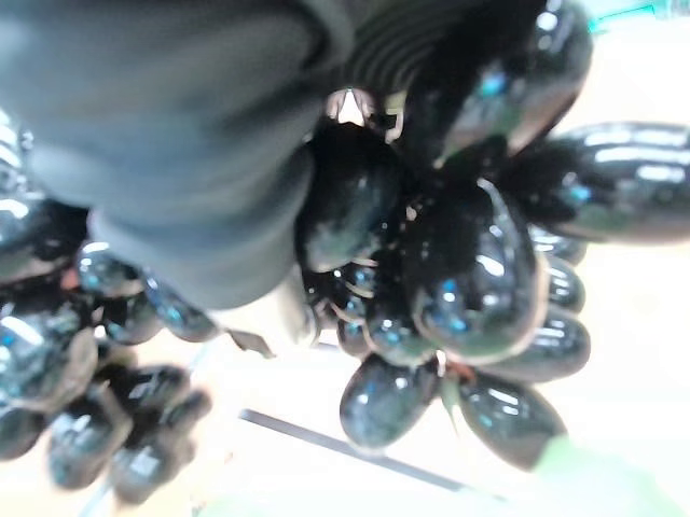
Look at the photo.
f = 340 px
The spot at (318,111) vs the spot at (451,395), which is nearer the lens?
I'd say the spot at (318,111).
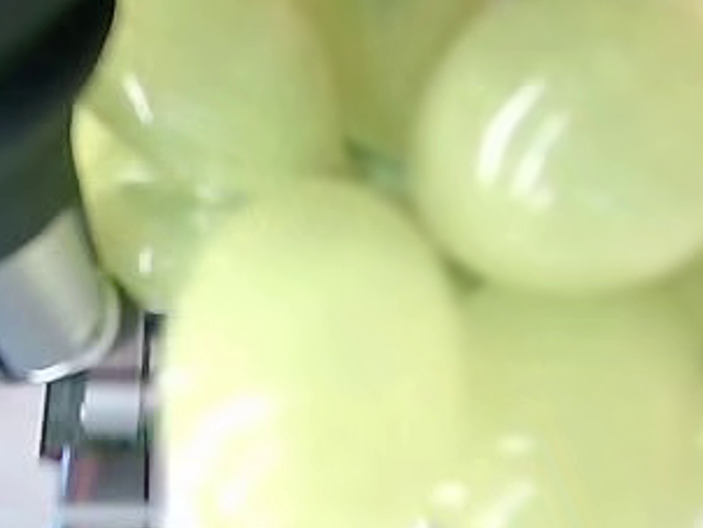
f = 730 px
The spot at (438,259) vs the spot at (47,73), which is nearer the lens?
I'd say the spot at (47,73).
